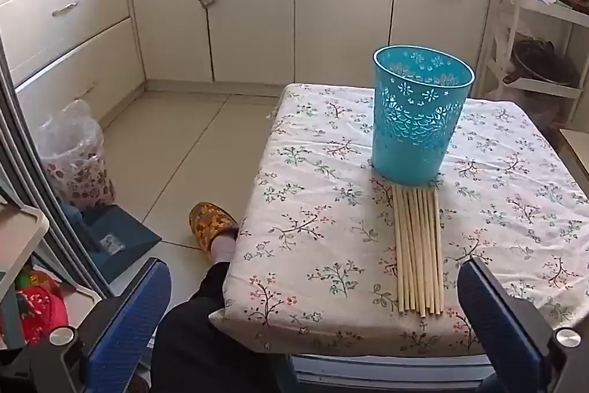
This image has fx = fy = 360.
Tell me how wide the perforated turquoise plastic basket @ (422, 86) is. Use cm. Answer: 10.8cm
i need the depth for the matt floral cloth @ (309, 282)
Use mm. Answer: 345mm
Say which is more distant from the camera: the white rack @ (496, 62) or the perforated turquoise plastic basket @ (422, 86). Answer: the white rack
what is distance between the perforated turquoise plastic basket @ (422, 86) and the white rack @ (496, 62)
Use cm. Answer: 97.4cm
